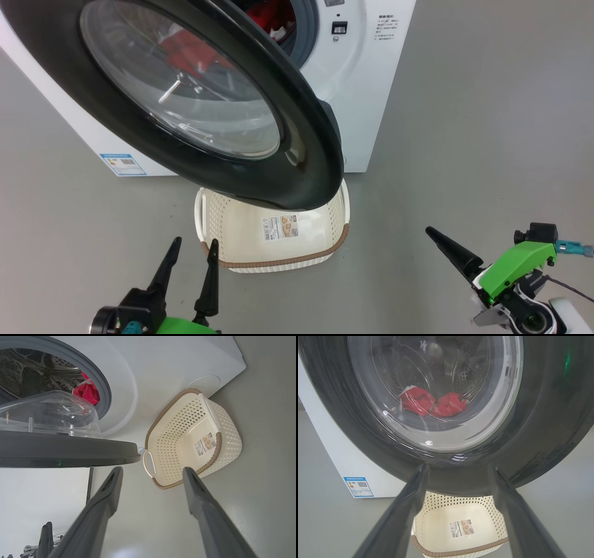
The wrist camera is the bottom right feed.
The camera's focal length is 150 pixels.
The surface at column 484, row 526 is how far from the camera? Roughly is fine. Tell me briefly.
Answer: Roughly 51 centimetres from the viewpoint.
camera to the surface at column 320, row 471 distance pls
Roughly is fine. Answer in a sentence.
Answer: That's 71 centimetres.
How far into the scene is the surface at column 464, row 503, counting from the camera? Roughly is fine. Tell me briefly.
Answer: Close to 58 centimetres.
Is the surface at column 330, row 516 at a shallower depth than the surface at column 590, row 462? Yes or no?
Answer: Yes
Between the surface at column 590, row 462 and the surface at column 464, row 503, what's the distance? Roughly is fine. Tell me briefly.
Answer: Just about 86 centimetres.
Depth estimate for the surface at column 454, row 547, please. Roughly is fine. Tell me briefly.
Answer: Roughly 46 centimetres from the viewpoint.
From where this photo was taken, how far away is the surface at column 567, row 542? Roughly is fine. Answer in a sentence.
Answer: Its depth is about 47 centimetres.
